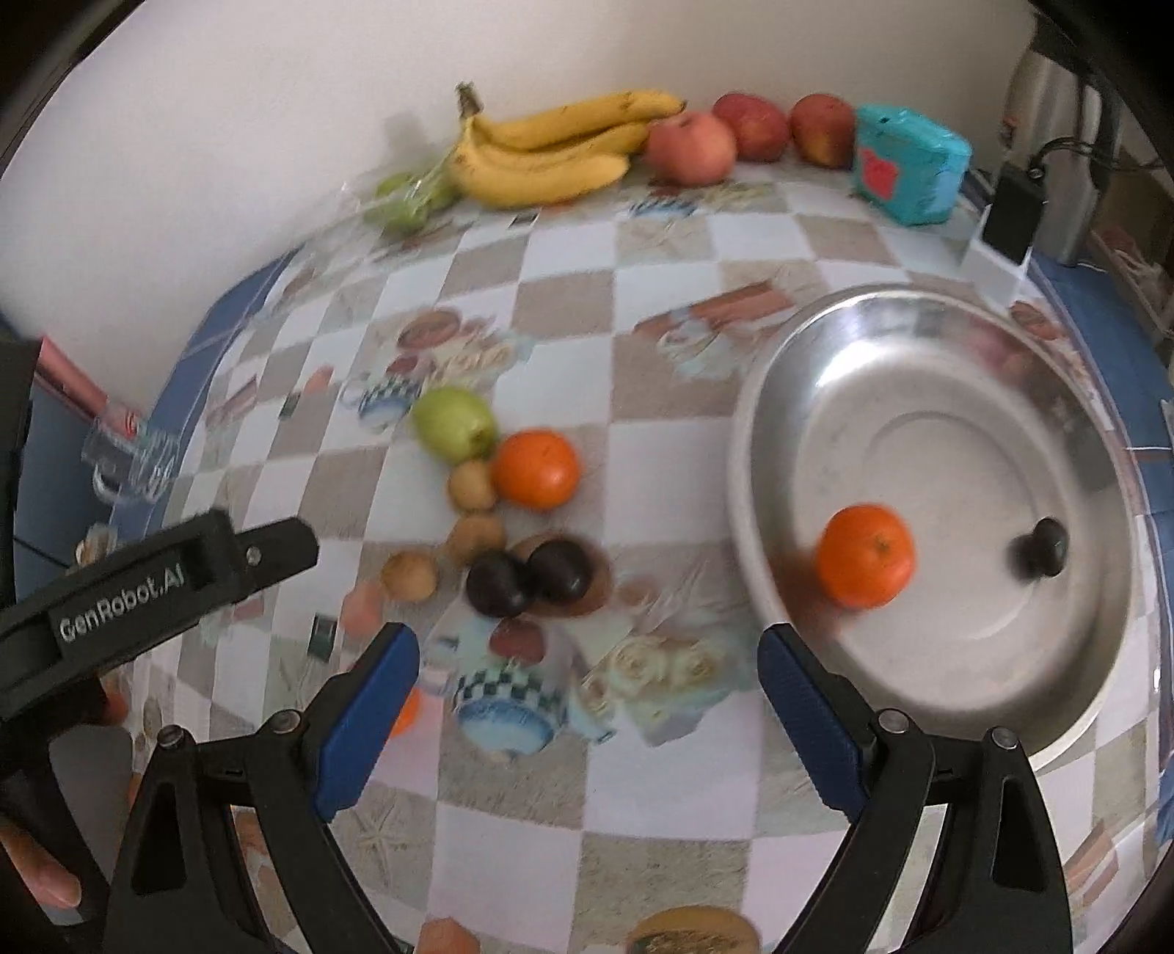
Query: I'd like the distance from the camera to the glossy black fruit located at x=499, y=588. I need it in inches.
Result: The camera is 6.8 inches from the glossy black fruit located at x=499, y=588.
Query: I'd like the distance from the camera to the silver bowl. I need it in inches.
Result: The camera is 7.1 inches from the silver bowl.
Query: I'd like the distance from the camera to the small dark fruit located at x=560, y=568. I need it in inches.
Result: The camera is 6.8 inches from the small dark fruit located at x=560, y=568.
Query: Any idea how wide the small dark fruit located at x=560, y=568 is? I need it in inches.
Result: Roughly 1.0 inches.
